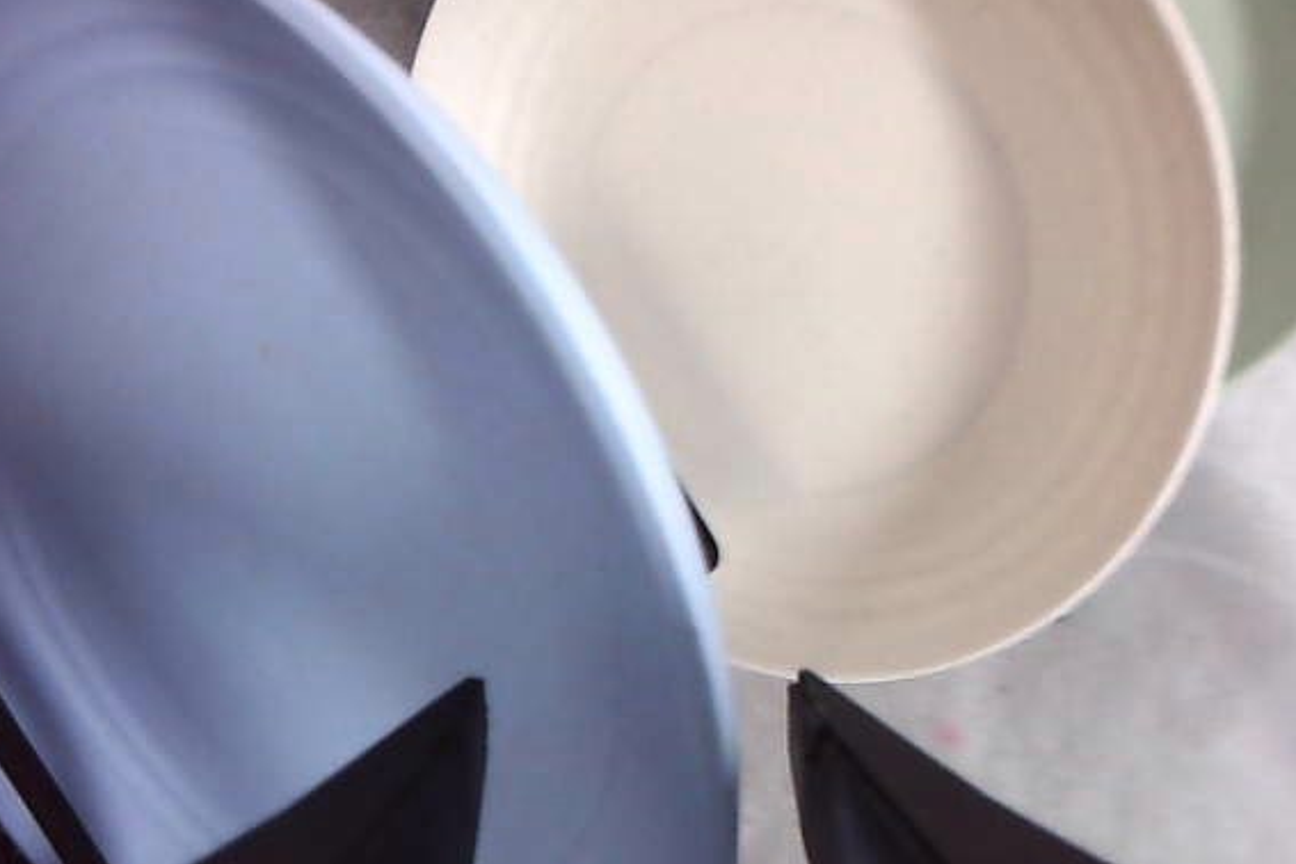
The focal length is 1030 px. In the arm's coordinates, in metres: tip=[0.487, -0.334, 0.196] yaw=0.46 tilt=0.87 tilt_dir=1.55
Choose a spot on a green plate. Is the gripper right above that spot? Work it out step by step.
Green plate: pixel (1294, 131)
Where the gripper would land: (530, 782)
Gap right in the picture ≈ 0.226 m
Gap up in the picture ≈ 0.196 m
Picture right, in the arm's axes = (cos(yaw), sin(yaw)) = (cos(0.46), sin(0.46)) = (0.896, 0.444)
Picture up, in the arm's axes = (-sin(yaw), cos(yaw)) = (-0.444, 0.896)
Move = gap right * picture right + gap up * picture up = 0.226 * (0.896, 0.444) + 0.196 * (-0.444, 0.896) = (0.115, 0.276) m
Goal = tip + move = (0.487, -0.334) + (0.115, 0.276) = (0.602, -0.058) m
Length of the move = sqrt(0.115^2 + 0.276^2) = 0.299 m
Lined up (within 0.02 m)? 0.299 >= 0.02, so no
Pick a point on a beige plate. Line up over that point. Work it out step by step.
Beige plate: pixel (888, 206)
Where the gripper would land: (530, 782)
Gap right in the picture ≈ 0.081 m
Gap up in the picture ≈ 0.130 m
Picture right, in the arm's axes = (cos(yaw), sin(yaw)) = (cos(0.46), sin(0.46)) = (0.896, 0.444)
Picture up, in the arm's axes = (-sin(yaw), cos(yaw)) = (-0.444, 0.896)
Move = gap right * picture right + gap up * picture up = 0.081 * (0.896, 0.444) + 0.130 * (-0.444, 0.896) = (0.015, 0.152) m
Goal = tip + move = (0.487, -0.334) + (0.015, 0.152) = (0.502, -0.182) m
Length of the move = sqrt(0.015^2 + 0.152^2) = 0.153 m
Lined up before moving (within 0.02 m)? 0.153 >= 0.02, so no
